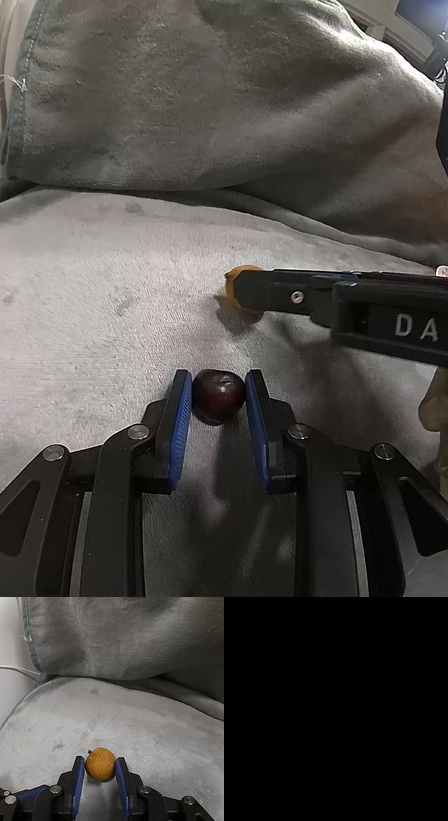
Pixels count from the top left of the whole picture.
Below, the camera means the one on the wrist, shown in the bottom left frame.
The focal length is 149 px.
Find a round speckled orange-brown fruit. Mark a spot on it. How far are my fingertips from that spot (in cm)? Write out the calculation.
Where the fingertips would meet: pixel (99, 764), depth ≈ 12.9 cm
Round speckled orange-brown fruit: pixel (100, 767), depth ≈ 12.2 cm
Forward = object depth − fingertip depth = 12.2 − 12.9 = -0.7 cm
Right of the fingertips ≈ 0.1 cm
Down from the fingertips ≈ 0.1 cm
Distance = √(forward² + right² + down²) = √((-0.7)² + 0.1² + 0.1²) = 0.7 cm
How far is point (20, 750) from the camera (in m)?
0.192
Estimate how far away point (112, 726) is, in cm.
16.4
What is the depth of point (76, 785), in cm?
8.4
